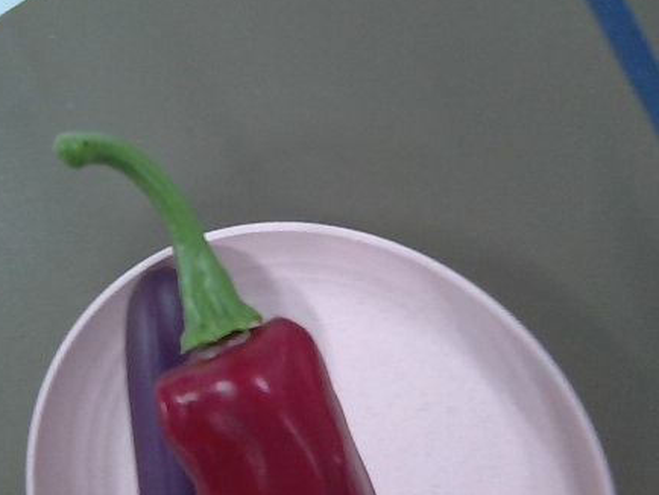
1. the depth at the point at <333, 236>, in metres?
That's 0.227 metres.
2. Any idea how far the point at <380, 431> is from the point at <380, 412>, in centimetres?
Roughly 0.7 centimetres.
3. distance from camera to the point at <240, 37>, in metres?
I'd say 0.252 metres.
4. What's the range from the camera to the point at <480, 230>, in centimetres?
That's 24.0 centimetres.
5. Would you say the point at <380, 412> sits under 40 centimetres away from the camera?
yes
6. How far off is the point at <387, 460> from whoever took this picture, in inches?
Close to 9.6 inches.
